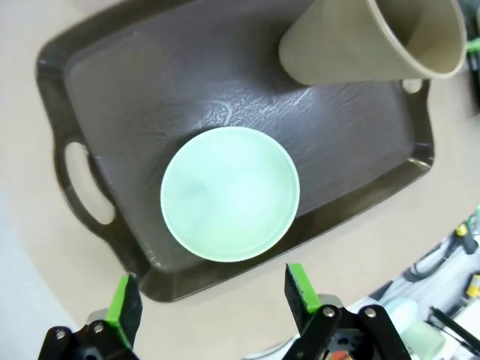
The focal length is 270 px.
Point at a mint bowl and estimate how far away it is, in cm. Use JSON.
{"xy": [230, 193], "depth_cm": 26.3}
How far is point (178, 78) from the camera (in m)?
0.238
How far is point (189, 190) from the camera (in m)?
0.249
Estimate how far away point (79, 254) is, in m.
0.262
